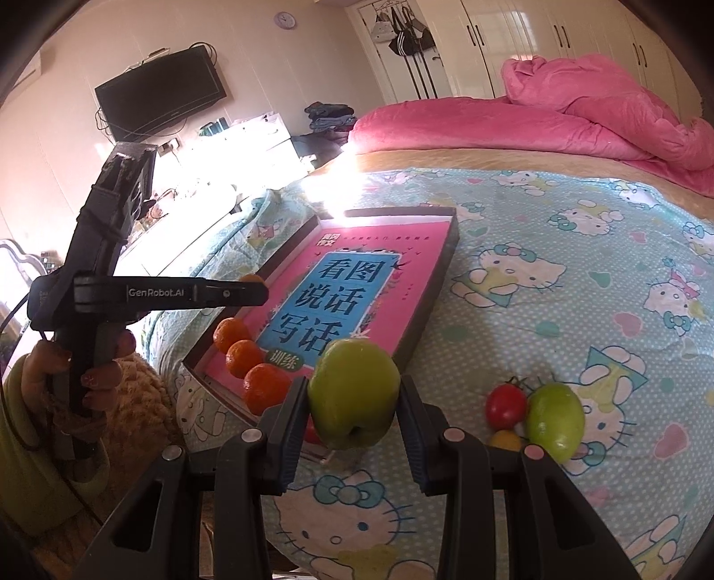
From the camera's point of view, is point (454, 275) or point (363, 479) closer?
point (363, 479)

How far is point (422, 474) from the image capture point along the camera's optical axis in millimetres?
69

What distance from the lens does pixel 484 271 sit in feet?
0.851

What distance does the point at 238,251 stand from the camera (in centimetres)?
48.1

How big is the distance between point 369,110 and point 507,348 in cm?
322.8

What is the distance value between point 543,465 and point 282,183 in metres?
1.692

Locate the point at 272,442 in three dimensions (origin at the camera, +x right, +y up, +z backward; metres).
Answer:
(-0.025, -0.041, -0.076)

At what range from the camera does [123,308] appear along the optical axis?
0.347 feet

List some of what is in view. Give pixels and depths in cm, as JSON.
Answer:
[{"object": "green apple", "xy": [353, 393], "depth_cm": 9.9}]

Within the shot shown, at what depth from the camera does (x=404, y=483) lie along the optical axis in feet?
0.497

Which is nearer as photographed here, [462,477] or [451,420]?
[462,477]

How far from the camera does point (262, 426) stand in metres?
0.084

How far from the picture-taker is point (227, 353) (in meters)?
0.247

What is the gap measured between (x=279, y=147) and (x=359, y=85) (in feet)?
5.871

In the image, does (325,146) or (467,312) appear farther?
(325,146)

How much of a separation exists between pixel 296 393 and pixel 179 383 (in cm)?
28.2

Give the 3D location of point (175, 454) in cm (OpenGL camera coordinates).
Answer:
(-5.5, -4.4, -6.3)

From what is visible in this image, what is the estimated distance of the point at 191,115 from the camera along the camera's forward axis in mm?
1135
